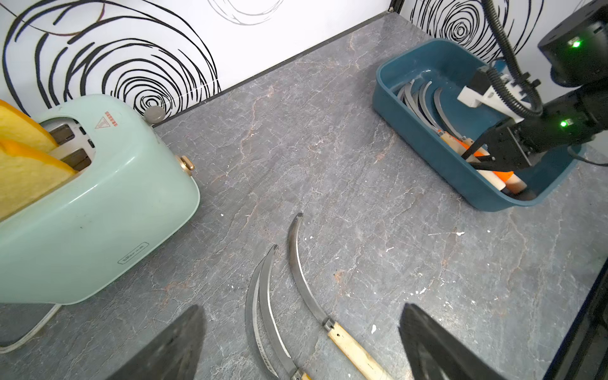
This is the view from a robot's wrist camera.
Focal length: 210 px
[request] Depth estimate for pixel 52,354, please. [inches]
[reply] 10.9in
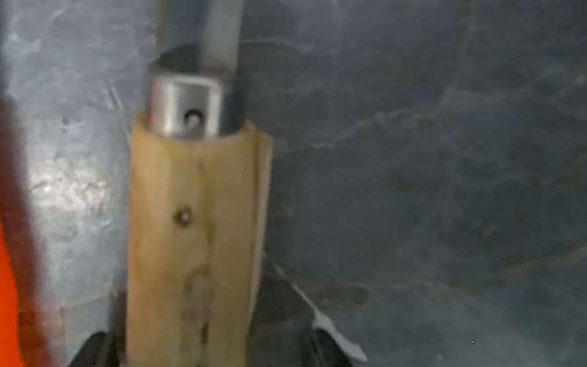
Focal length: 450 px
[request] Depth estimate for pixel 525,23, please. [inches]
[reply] 3.2in
